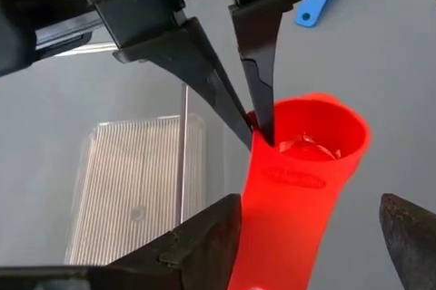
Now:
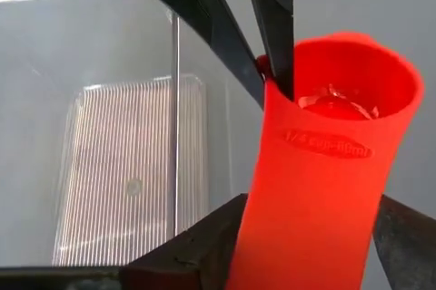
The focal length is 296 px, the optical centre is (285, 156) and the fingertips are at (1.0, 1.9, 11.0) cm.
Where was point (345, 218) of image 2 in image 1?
[306, 234]
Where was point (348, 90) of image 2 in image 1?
[316, 136]
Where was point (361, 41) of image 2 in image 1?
[329, 102]
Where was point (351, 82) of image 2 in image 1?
[319, 130]
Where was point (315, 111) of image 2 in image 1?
[289, 154]
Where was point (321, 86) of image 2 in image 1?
[297, 133]
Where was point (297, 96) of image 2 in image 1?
[277, 142]
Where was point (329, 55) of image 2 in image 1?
[305, 112]
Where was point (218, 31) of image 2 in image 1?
[219, 100]
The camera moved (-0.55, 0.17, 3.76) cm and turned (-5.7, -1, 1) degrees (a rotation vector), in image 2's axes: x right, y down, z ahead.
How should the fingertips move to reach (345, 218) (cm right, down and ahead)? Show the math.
Same point in image 1: (306, 234)
Lens distortion: small
Without the rotation = (306, 234) rotated by (5.7, 1, -1) degrees = (312, 203)
Parallax in x = 312 − 345 = -33 px
Pixels from centre = 312 − 285 = 27 px
Depth = (focal length × move right − pixels from centre × move ahead) ÷ parallax = (296 × (-0.55) − 27 × 3.76) ÷ (-33) = (-162.8 − 101.52) ÷ (-33) = -264.32 ÷ (-33) = 8.0 cm
Right of the camera = (x − centre x) × depth ÷ focal length = (345 − 285) × 8.0 ÷ 296 = 1.6 cm
Down from the camera = (y − centre y) × depth ÷ focal length = (218 − 156) × 8.0 ÷ 296 = 1.7 cm
Offset = (right, down, depth) − fingertips = (1.6, 1.7, 8.0) − (1.0, 1.9, 11.0) = (0.6, -0.2, -3.0) cm
Would the fingertips close on that exact spot? maybe
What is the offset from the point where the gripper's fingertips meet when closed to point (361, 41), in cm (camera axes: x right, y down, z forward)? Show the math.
Same point in image 1: (329, 102)
Lens distortion: small
Without the rotation = (329, 102) rotated by (5.7, 1, -1) degrees = (334, 70)
Parallax in y = 70 − 41 = 29 px
Pixels from centre = 70 − 156 = -86 px
Depth = (focal length × move down − pixels from centre × move ahead) ÷ parallax = (296 × 0.17 − (-86) × 3.76) ÷ 29 = (50.32 − (-323.36)) ÷ 29 = 373.68 ÷ 29 = 12.9 cm
Right of the camera = (x − centre x) × depth ÷ focal length = (361 − 285) × 12.9 ÷ 296 = 3.3 cm
Down from the camera = (y − centre y) × depth ÷ focal length = (41 − 156) × 12.9 ÷ 296 = -5.0 cm
Offset = (right, down, depth) − fingertips = (3.3, -5.0, 12.9) − (1.0, 1.9, 11.0) = (2.3, -6.9, 1.9) cm
Would the fingertips close on that exact spot? no
